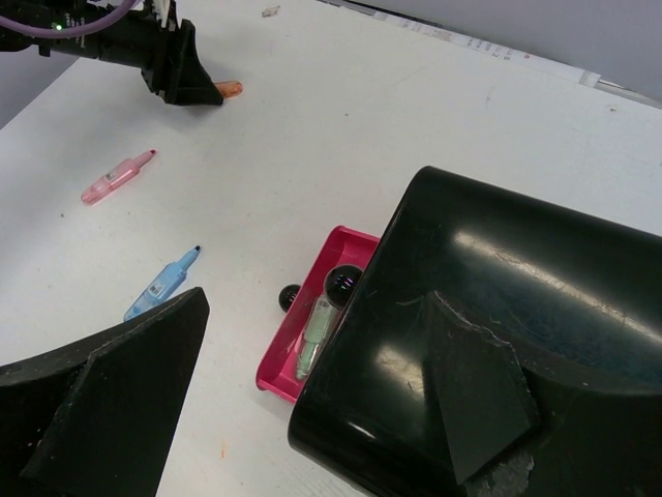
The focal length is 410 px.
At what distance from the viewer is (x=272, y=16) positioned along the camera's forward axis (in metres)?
0.635

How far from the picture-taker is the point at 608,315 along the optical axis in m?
0.195

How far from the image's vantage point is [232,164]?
0.526 m

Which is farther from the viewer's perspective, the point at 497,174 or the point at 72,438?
the point at 497,174

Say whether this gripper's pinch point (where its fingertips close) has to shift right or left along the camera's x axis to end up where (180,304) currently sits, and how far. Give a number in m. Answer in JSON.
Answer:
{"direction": "left", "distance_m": 0.041}

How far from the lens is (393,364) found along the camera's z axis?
20.6cm

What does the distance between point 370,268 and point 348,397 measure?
0.071m

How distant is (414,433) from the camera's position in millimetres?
191

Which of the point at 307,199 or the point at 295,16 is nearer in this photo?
the point at 307,199

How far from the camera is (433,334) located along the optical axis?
13.9 centimetres

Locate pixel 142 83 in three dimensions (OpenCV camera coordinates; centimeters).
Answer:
(-29.8, -26.9, 63.2)

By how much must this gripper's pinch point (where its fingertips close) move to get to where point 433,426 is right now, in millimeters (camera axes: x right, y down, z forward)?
(55, 65, 41)

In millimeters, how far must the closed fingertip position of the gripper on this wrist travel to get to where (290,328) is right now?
249

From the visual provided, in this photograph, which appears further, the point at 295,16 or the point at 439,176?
the point at 295,16

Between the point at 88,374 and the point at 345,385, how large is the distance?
0.481ft

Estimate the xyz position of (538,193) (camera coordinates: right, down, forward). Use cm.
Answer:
(21.9, -6.5, 42.5)

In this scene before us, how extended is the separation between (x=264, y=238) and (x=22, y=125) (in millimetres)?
498

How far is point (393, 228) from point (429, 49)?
0.411 meters

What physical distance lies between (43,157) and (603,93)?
2.504 feet

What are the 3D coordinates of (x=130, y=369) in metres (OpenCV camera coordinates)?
(-0.047, 0.027, 0.094)

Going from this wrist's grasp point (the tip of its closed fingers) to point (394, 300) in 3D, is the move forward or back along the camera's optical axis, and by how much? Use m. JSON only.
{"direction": "forward", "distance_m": 0.071}

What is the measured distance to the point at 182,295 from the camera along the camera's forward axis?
0.134 m

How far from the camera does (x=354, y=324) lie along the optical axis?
0.219 meters

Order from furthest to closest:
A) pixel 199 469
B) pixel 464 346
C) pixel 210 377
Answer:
1. pixel 210 377
2. pixel 199 469
3. pixel 464 346

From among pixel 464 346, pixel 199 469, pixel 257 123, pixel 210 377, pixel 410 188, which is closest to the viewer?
pixel 464 346

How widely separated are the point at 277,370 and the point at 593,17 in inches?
20.20

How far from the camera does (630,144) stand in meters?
0.428
